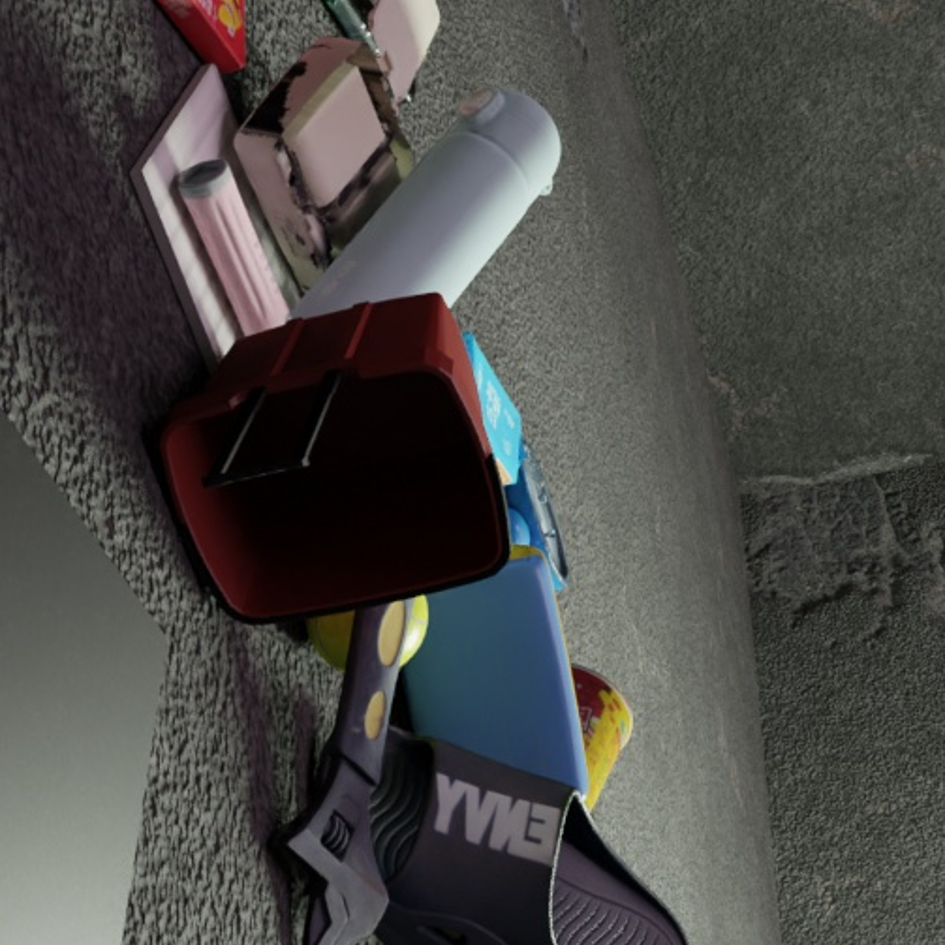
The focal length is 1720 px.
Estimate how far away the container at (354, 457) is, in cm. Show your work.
Edge pixels: (168, 504), (483, 426)
True span: about 14.5 cm
Apparent span = sqrt((483 - 168)^2 + (504 - 426)^2) = 325 px
Depth = focal length * true span / apparent span = 1720 * 14.5 / 325 = 76.7 cm
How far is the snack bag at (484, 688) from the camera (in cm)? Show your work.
Edge pixels: (535, 552), (535, 775)
True span: about 14.5 cm
Apparent span = 775 - 552 = 223 px
Depth = focal length * true span / apparent span = 1720 * 14.5 / 223 = 111.8 cm
